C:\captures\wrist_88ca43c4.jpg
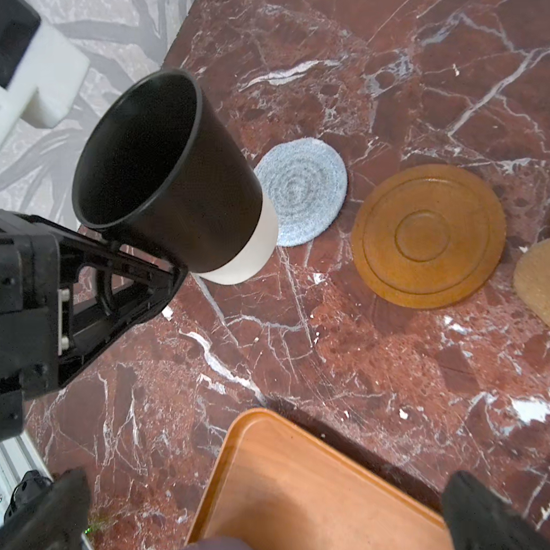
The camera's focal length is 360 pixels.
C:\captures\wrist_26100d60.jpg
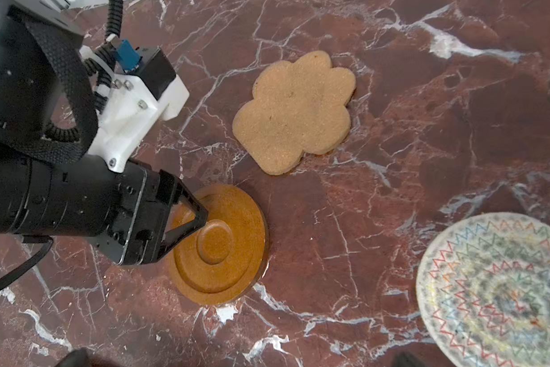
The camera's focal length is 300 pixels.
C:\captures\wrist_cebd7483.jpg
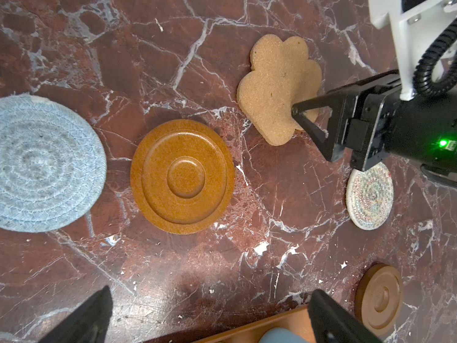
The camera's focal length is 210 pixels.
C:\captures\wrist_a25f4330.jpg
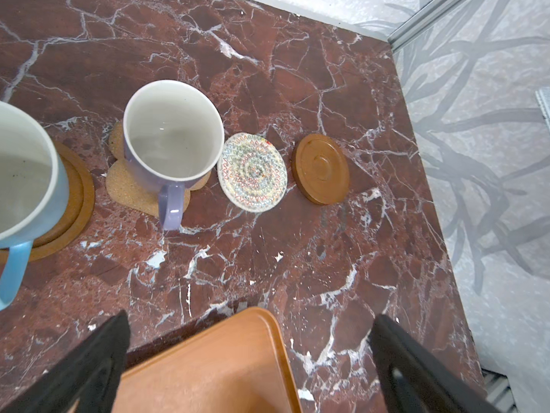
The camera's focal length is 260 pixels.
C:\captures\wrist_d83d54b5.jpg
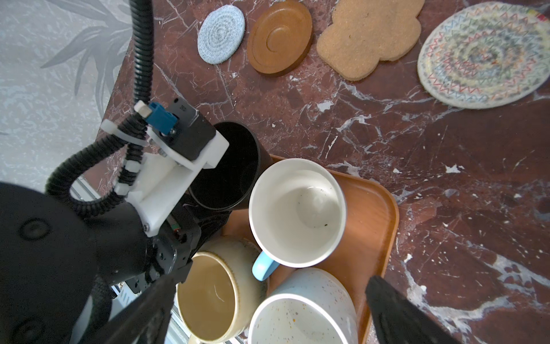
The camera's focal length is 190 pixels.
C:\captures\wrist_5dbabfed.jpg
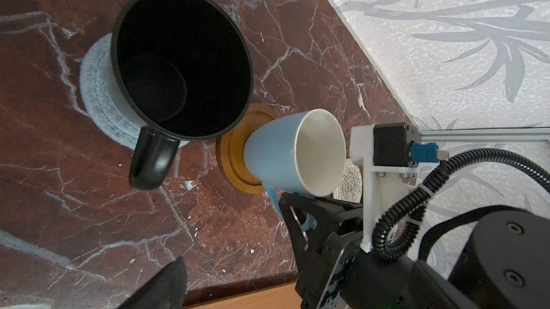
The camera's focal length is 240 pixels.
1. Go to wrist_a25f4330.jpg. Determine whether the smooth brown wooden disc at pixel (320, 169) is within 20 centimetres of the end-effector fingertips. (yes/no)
No.
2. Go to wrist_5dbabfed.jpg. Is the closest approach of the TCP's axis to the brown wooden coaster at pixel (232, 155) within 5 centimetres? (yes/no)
No.
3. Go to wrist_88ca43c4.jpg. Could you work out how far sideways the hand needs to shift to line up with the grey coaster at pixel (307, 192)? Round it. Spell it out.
Right five centimetres.
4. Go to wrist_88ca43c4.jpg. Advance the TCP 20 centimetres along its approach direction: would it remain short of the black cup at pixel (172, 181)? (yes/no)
No.
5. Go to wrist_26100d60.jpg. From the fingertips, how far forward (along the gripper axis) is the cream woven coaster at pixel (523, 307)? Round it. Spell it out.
Eight centimetres.
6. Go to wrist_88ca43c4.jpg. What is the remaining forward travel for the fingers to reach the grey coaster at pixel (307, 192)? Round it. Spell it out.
Twenty-eight centimetres.
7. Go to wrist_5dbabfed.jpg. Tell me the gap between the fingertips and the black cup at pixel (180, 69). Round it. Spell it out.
Twenty-one centimetres.
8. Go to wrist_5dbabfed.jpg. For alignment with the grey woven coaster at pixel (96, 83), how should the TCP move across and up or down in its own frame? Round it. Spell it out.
Left sixteen centimetres; up four centimetres.
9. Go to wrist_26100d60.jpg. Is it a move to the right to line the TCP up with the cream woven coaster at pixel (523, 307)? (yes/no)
Yes.
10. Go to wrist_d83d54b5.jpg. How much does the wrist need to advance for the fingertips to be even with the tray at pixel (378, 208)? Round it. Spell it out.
Twelve centimetres.
